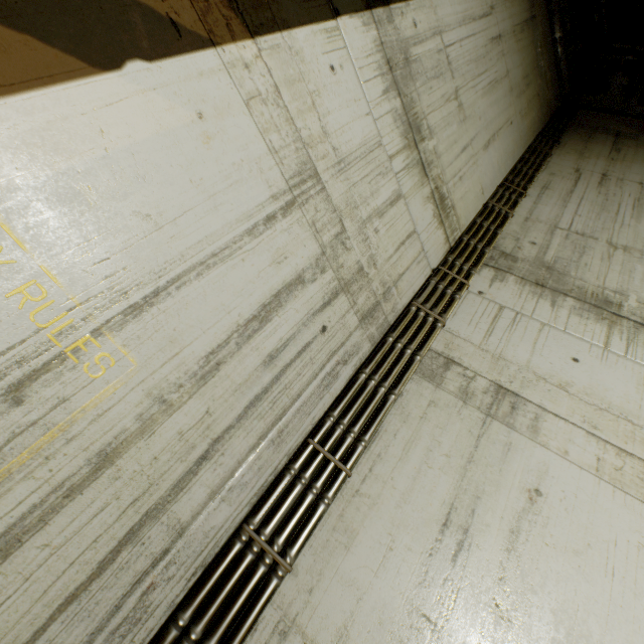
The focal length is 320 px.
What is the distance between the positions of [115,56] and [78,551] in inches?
81.0

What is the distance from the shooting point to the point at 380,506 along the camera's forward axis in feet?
6.07

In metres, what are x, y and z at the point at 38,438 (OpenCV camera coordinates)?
(-1.07, 0.44, 1.21)

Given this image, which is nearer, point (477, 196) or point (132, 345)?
point (132, 345)

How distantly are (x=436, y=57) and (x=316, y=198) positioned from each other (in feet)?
7.59

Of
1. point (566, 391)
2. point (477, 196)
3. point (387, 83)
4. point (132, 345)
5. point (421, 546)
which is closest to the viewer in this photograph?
point (132, 345)

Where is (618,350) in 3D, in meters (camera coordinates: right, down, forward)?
(2.34, 0.23, 2.54)

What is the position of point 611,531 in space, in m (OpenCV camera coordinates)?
(1.59, 1.15, 1.77)

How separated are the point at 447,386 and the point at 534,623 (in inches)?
49.6

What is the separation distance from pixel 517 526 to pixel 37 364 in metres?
2.43

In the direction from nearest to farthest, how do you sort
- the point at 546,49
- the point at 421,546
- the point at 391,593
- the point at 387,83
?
1. the point at 391,593
2. the point at 421,546
3. the point at 387,83
4. the point at 546,49

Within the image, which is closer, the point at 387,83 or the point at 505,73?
the point at 387,83

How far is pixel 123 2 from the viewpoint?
1390mm

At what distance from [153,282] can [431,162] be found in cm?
275

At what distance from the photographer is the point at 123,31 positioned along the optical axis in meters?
1.39

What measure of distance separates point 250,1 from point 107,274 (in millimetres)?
1716

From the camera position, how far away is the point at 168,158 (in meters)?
1.51

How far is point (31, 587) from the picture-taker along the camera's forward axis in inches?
47.3

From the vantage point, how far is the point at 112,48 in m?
1.36

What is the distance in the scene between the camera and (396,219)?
2.71 meters

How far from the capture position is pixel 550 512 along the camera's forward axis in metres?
1.83

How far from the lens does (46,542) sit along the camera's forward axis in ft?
4.04

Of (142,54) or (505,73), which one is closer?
(142,54)
